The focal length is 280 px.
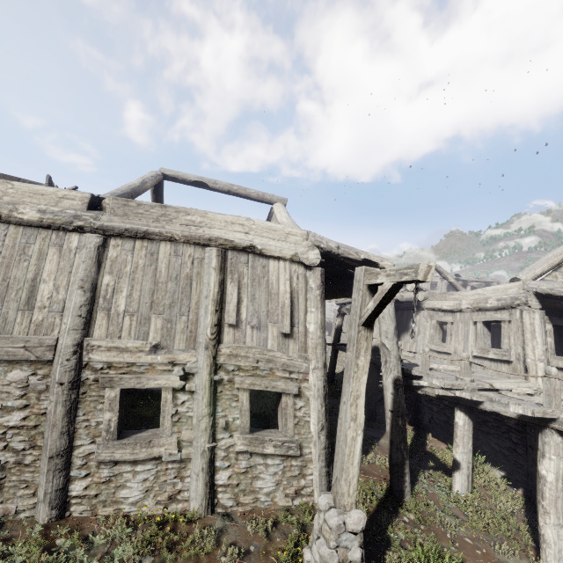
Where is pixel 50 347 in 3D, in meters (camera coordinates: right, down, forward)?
(-4.15, 1.19, 5.05)

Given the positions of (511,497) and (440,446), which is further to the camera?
(440,446)

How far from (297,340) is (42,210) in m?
5.71

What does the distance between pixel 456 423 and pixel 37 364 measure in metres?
9.61

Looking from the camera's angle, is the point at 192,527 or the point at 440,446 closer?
the point at 192,527

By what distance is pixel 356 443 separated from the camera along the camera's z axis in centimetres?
419

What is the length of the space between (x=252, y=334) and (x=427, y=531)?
5243 millimetres

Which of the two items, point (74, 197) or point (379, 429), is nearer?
point (74, 197)

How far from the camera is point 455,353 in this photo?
10773 millimetres

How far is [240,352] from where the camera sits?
19.6 feet

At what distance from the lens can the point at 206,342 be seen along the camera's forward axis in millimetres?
5750

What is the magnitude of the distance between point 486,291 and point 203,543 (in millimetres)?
10787

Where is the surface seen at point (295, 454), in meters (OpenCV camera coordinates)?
(0.29, 3.63, 5.91)

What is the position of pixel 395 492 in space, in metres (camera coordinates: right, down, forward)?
(2.63, 4.86, 6.50)

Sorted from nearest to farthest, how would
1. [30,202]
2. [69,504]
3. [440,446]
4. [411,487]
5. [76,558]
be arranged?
[76,558], [69,504], [30,202], [411,487], [440,446]

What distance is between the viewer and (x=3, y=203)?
5.26 meters

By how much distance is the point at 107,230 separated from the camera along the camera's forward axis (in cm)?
566

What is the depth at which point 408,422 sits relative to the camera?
12.1m

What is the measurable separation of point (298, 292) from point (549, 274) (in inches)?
346

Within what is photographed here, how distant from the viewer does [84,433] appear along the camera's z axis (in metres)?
5.04

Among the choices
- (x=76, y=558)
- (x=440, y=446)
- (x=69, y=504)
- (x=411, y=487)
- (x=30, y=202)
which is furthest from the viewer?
(x=440, y=446)

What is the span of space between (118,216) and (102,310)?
1.94 m

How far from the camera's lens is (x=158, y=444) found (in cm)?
525
